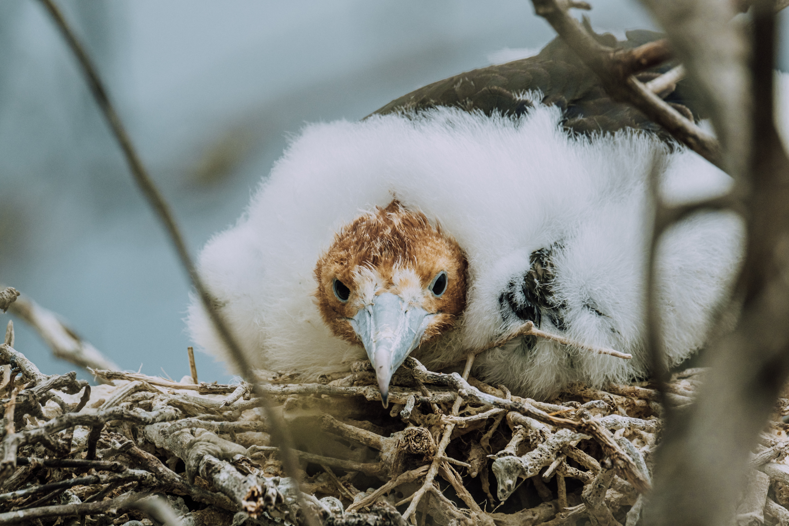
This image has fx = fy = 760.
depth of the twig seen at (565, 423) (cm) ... 35.7
